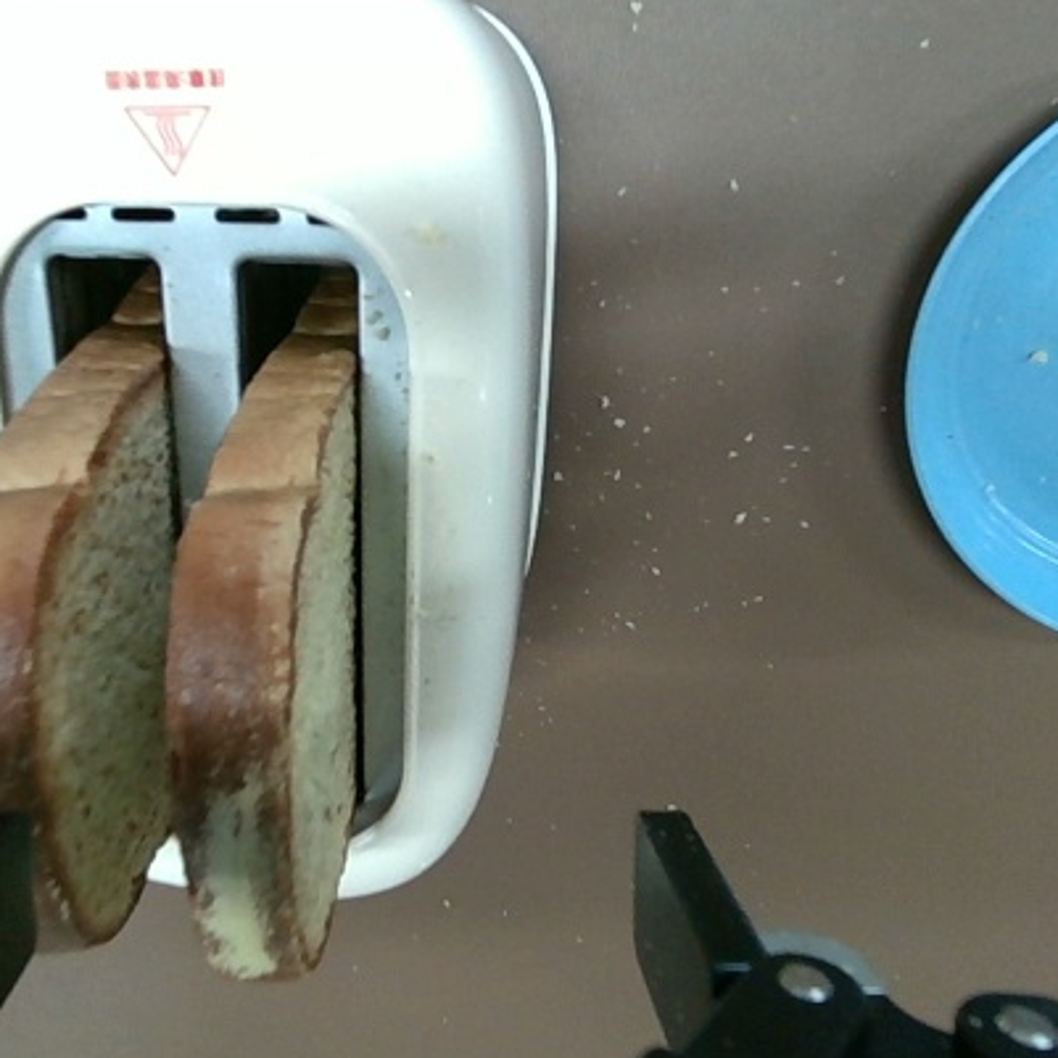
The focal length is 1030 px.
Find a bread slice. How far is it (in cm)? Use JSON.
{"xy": [262, 711], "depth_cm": 15.1}
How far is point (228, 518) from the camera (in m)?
0.159
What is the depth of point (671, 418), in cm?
36.2
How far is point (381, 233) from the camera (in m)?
0.196
